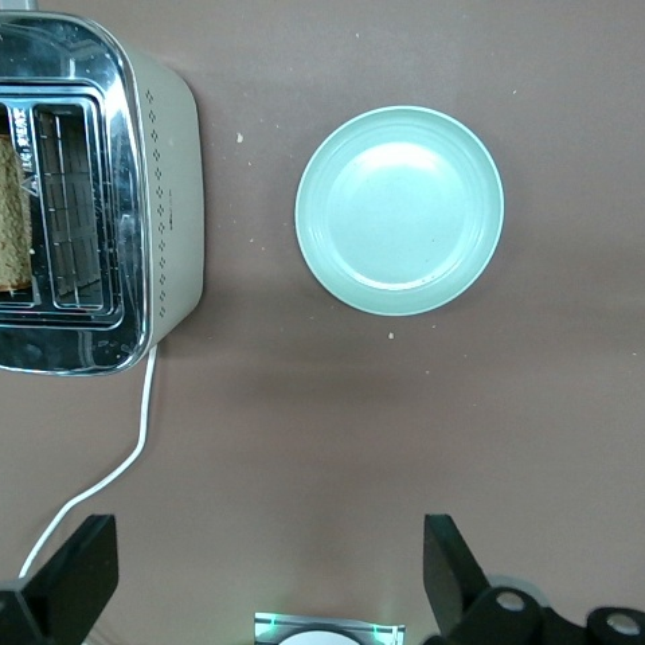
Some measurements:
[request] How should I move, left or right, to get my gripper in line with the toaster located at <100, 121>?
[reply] left
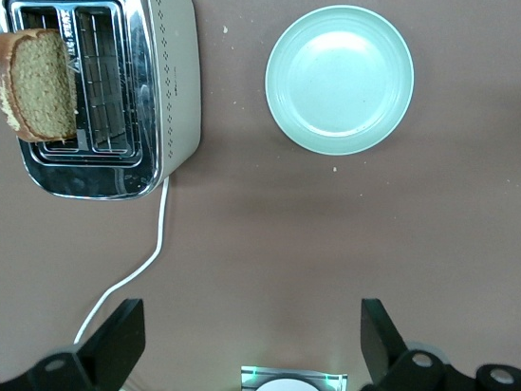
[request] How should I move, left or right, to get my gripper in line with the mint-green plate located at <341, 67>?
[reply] right
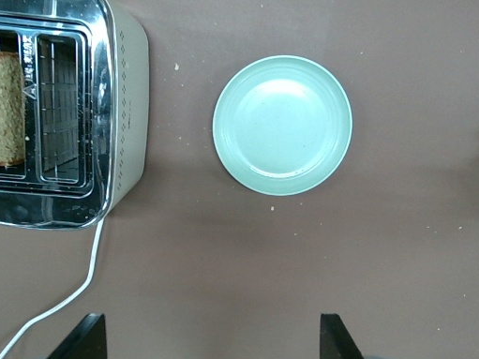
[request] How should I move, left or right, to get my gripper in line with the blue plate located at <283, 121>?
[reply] right
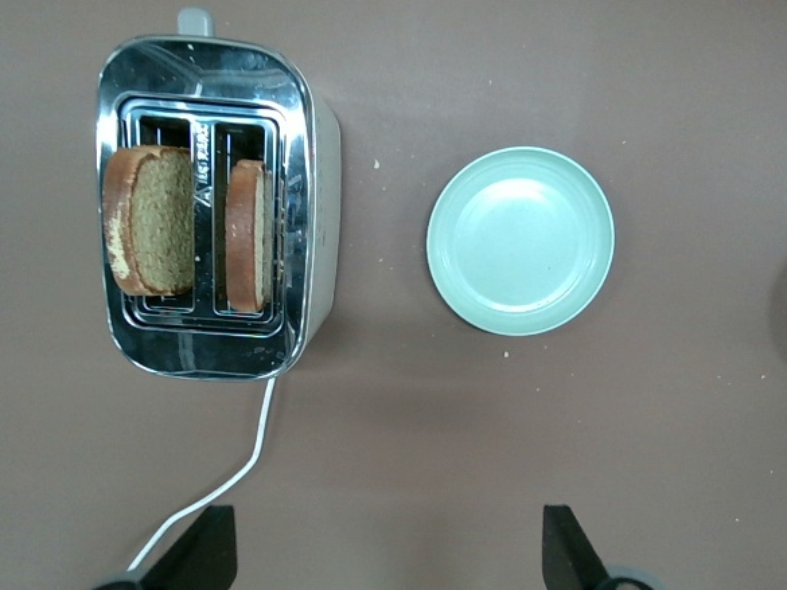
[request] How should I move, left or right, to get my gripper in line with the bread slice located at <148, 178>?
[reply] left
